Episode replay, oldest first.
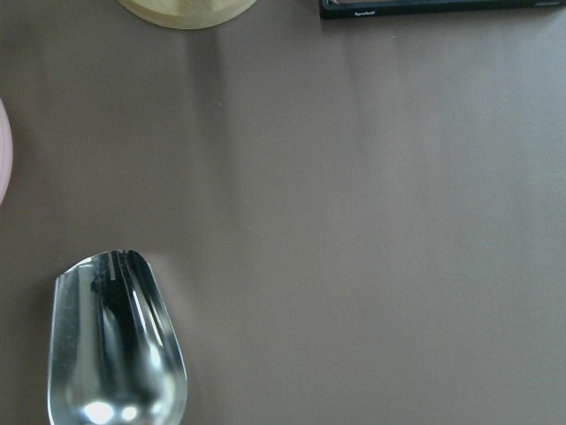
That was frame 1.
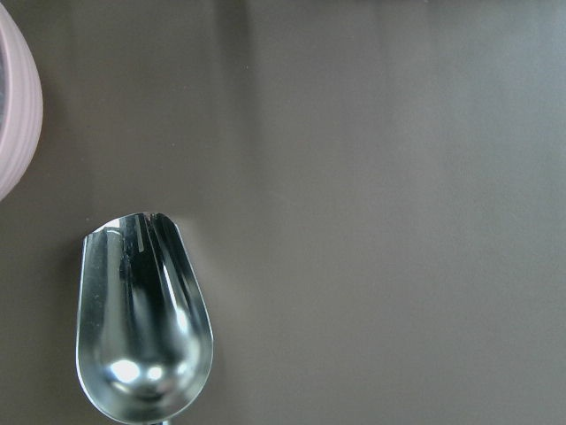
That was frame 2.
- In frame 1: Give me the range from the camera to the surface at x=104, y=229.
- 31.7 cm
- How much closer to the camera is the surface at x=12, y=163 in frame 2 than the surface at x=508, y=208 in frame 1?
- 9.0 cm
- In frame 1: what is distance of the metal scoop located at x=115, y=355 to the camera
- 29.1 cm
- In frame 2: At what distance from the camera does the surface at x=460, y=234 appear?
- 32.4 cm
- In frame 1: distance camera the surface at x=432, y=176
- 32.6 cm
